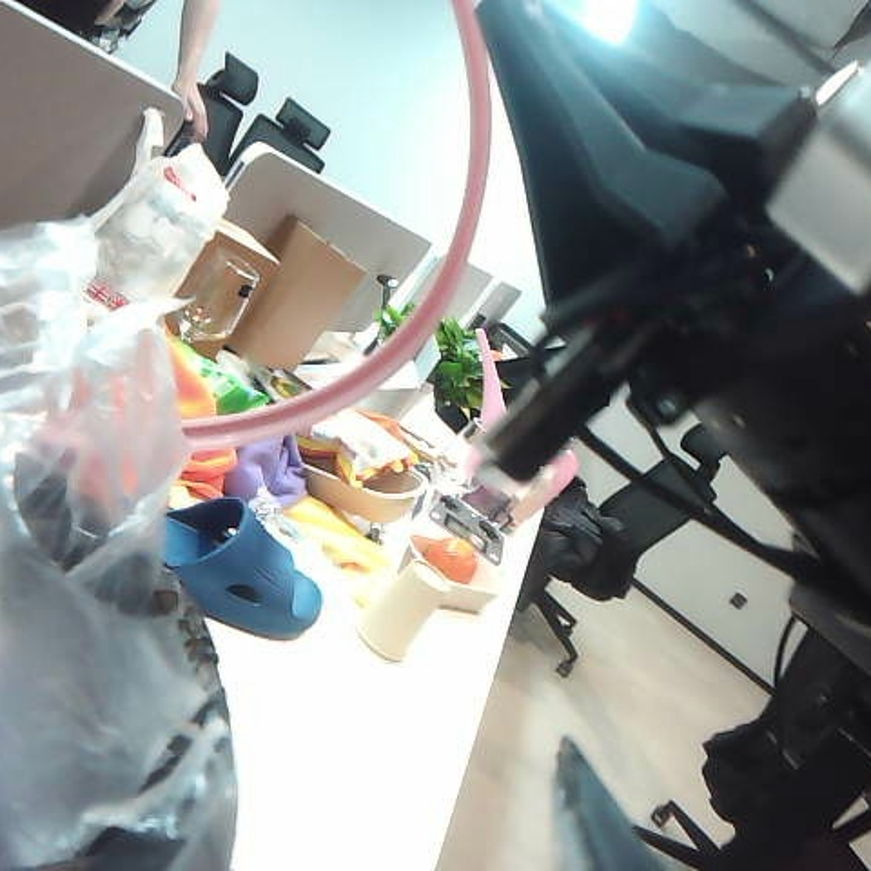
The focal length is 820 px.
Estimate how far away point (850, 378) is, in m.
0.207
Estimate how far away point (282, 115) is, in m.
4.531
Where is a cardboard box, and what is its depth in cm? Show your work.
Position in the image: (314, 282)
Endpoints: (252, 360), (325, 241)
Size in the image = √((325 − 252)² + (360 − 241)²) = 140 px
Real size ≈ 22.9 cm
Depth = focal length × real size / size in the image = 820 × 22.9 / 140 = 134.1 cm
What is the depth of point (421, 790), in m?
0.752
